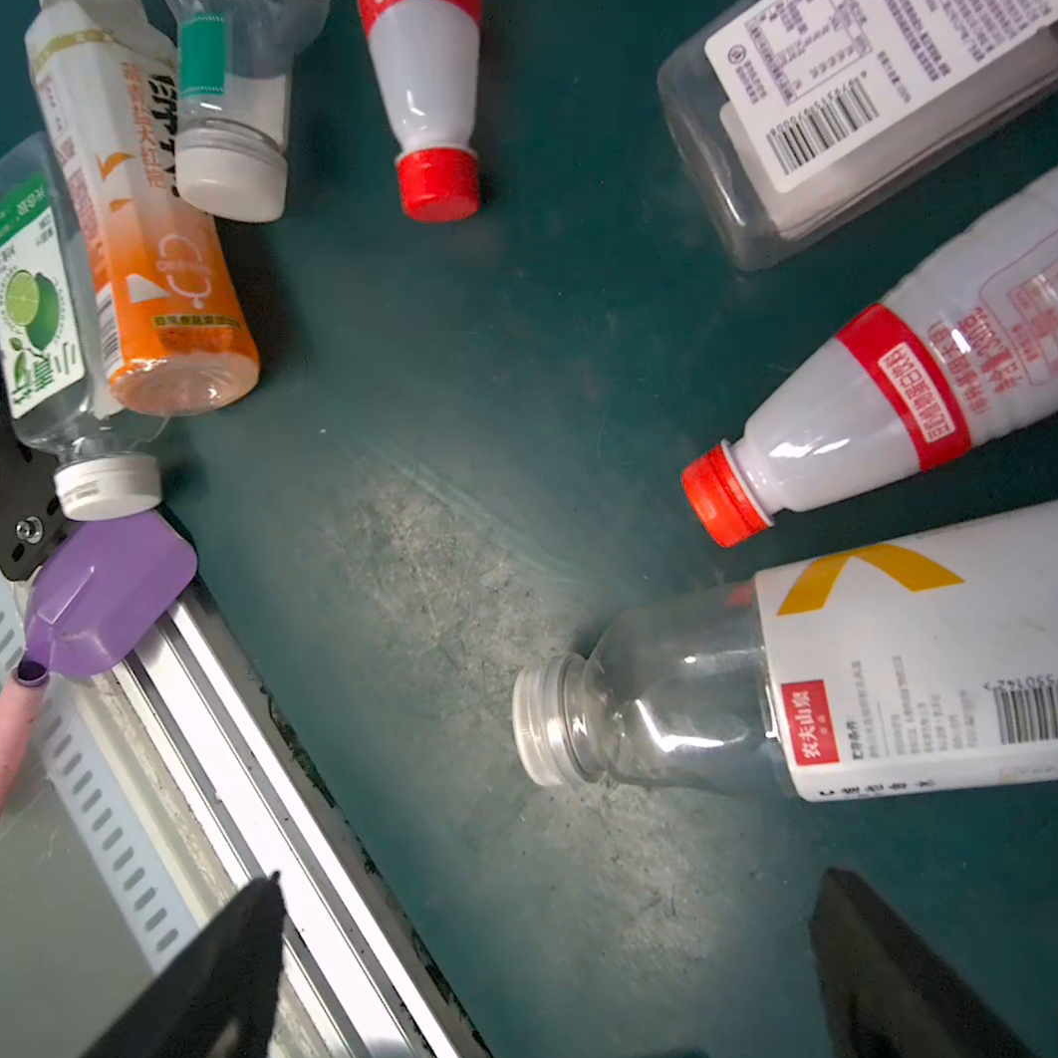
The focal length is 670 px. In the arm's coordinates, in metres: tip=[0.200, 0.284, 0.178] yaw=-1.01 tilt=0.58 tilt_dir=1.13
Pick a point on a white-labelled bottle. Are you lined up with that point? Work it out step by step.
White-labelled bottle: at (966, 654)
Spot straight below the gripper: (641, 723)
Error right in the image ≈ 0.080 m
Error up in the image ≈ 0.023 m
Image right, in the arm's axes = (cos(yaw), sin(yaw)) = (cos(-1.01), sin(-1.01)) = (0.532, -0.847)
Image up, in the arm's axes = (-sin(yaw), cos(yaw)) = (0.847, 0.532)
Move = error right × image right + error up × image up = 0.080 × (0.532, -0.847) + 0.023 × (0.847, 0.532) = (0.062, -0.056) m
Target = tip + move = (0.200, 0.284) + (0.062, -0.056) = (0.262, 0.228) m
Length of the move = √(0.062² + (-0.056)²) = 0.084 m
Lined up (within 0.02 m)? 0.084 ≥ 0.02, so no
